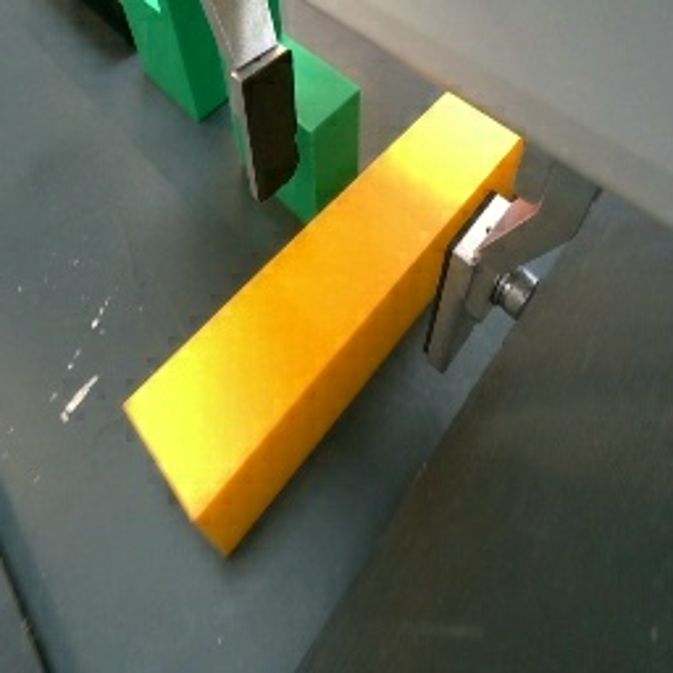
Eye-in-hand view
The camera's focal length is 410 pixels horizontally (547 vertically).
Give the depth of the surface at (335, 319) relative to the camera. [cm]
13.5 centimetres

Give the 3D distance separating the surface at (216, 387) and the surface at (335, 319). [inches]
1.6 inches

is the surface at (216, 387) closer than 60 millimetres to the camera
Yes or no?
no

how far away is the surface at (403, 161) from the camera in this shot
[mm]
167 millimetres

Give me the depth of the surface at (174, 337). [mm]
177 millimetres

